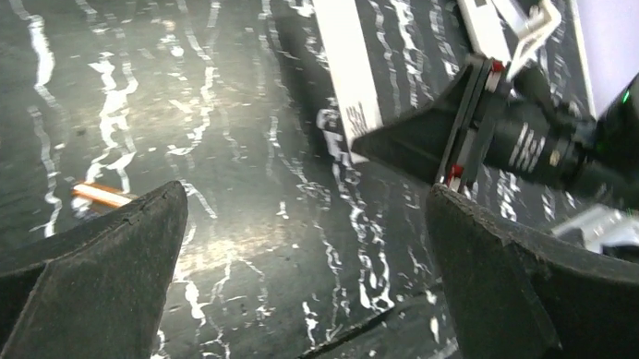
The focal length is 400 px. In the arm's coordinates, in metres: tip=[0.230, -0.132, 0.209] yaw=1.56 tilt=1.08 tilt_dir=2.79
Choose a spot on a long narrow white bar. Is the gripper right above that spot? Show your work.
Long narrow white bar: pixel (333, 3)
Going straight down, the gripper lands at: (177, 186)
Gap right in the image ≈ 0.110 m
Gap up in the image ≈ 0.155 m
Image right, in the arm's axes = (cos(yaw), sin(yaw)) = (cos(1.56), sin(1.56)) = (0.011, 1.000)
Image up, in the arm's axes = (-sin(yaw), cos(yaw)) = (-1.000, 0.011)
Move = gap right * image right + gap up * image up = 0.110 * (0.011, 1.000) + 0.155 * (-1.000, 0.011) = (-0.154, 0.112) m
Target = tip + move = (0.230, -0.132) + (-0.154, 0.112) = (0.076, -0.020) m
Distance to move = sqrt((-0.154)^2 + 0.112^2) = 0.190 m
Lined up (within 0.02 m)? 0.190 >= 0.02, so no
